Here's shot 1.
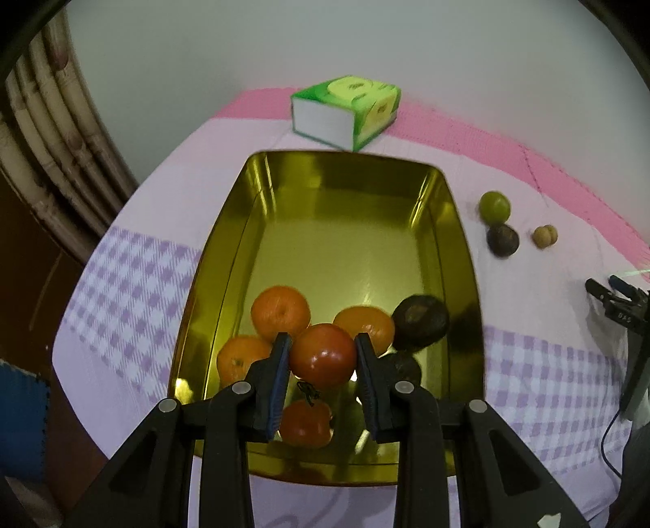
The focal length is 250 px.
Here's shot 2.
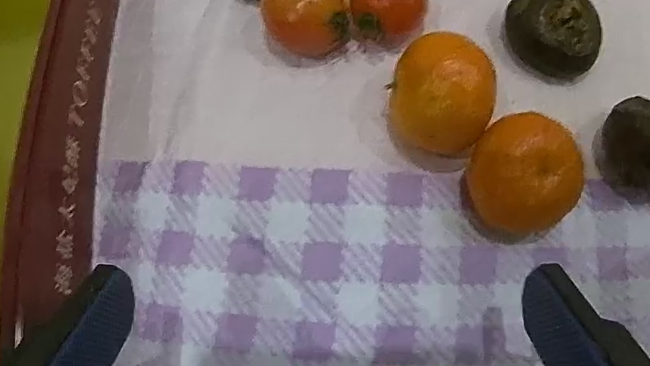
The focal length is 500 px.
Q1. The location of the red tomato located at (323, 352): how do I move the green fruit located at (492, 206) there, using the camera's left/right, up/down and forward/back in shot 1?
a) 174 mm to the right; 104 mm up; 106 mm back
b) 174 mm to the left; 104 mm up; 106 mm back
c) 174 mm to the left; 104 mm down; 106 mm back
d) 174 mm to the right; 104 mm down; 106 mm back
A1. c) 174 mm to the left; 104 mm down; 106 mm back

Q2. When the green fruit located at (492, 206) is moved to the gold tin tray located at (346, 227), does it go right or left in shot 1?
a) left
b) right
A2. a) left

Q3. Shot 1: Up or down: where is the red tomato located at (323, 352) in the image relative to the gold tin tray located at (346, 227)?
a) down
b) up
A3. a) down

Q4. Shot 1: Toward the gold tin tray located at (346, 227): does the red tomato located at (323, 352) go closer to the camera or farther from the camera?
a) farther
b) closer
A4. a) farther

